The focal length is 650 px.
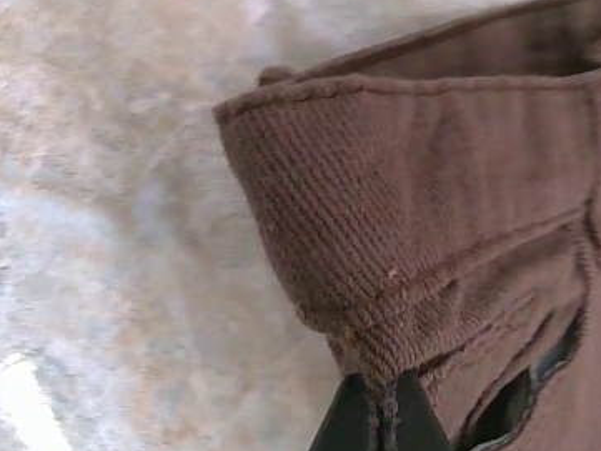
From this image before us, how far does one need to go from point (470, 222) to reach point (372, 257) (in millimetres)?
44

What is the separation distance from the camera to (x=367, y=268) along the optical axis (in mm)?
114

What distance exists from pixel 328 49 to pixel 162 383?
0.322ft

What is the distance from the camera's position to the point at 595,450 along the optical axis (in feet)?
0.777

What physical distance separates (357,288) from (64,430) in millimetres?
99

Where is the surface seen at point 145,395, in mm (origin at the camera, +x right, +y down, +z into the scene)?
(-40, 44, 177)

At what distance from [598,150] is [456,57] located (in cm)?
5.6

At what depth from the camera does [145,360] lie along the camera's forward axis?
174 mm

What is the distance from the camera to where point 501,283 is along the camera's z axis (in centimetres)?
17.3

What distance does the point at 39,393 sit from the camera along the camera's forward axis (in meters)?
0.167

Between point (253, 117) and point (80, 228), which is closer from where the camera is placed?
point (253, 117)

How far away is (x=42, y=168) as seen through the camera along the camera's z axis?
0.154 m

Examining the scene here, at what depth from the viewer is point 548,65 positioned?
19.3 cm

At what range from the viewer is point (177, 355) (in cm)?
17.7

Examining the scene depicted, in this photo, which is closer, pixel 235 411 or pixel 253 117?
pixel 253 117

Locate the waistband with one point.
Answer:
(422, 212)

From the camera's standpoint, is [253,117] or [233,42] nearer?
[253,117]

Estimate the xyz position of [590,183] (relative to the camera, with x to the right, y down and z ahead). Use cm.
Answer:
(9.0, -1.3, 19.5)
